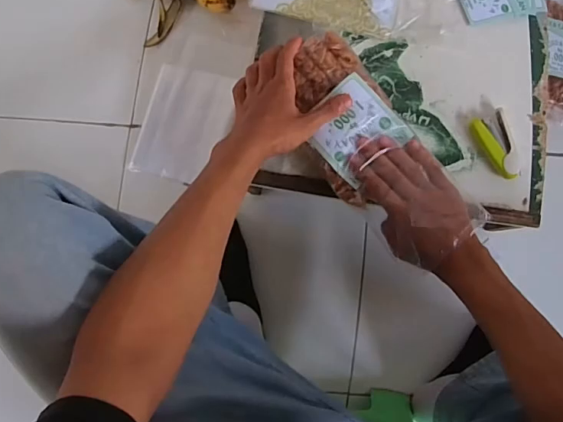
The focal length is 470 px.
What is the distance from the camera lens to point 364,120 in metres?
0.51

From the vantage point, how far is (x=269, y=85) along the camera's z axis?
1.640 ft

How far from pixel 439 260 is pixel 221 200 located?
0.770 ft

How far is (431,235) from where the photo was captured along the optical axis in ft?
1.55

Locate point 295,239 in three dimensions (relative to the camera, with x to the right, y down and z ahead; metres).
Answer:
(0.021, 0.043, 0.721)

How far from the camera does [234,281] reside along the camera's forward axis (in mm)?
643

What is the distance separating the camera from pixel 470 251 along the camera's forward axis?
1.499ft

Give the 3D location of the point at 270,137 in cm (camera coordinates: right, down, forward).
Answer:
(-1.1, -7.4, 46.6)

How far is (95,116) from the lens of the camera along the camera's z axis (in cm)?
75.5

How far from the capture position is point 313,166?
1.851 ft

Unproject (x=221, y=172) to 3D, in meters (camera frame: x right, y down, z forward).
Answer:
(-0.054, -0.035, 0.423)

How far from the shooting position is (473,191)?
21.73 inches

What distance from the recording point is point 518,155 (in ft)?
1.75

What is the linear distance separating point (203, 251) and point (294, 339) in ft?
1.30
